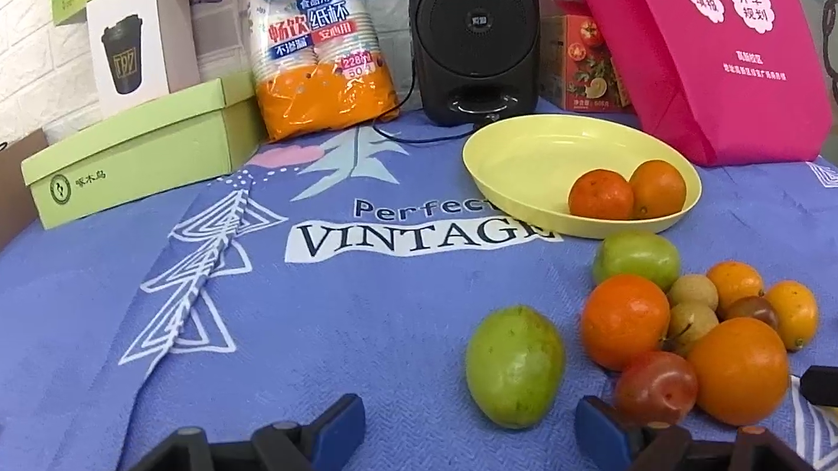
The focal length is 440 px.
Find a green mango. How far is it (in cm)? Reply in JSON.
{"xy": [515, 367], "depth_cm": 15.1}
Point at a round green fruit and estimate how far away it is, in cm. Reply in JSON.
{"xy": [636, 261], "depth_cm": 20.2}
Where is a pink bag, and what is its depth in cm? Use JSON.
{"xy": [713, 25], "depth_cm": 33.8}
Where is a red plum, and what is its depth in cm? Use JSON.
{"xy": [657, 389], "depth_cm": 14.0}
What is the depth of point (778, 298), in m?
0.18
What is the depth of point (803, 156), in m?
0.38
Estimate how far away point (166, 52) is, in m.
0.32
